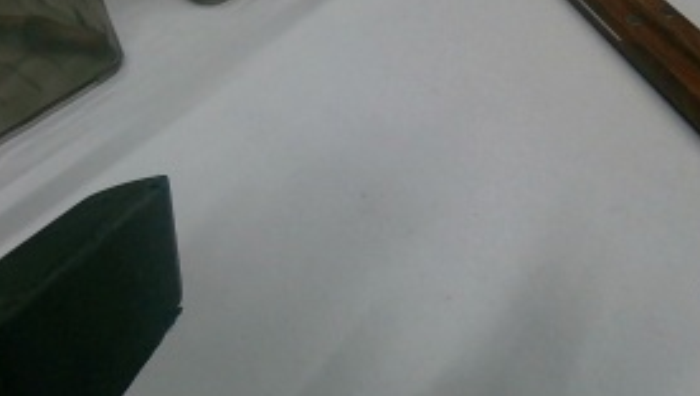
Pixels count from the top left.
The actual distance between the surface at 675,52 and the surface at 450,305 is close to 0.13 m.
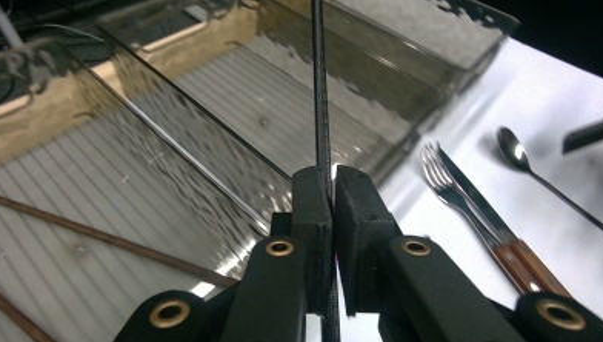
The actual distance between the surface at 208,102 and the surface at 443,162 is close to 0.24 m.
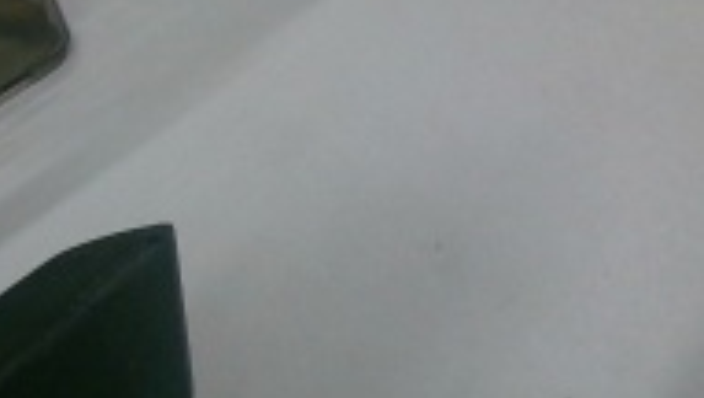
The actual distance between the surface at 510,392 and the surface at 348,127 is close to 0.07 m.
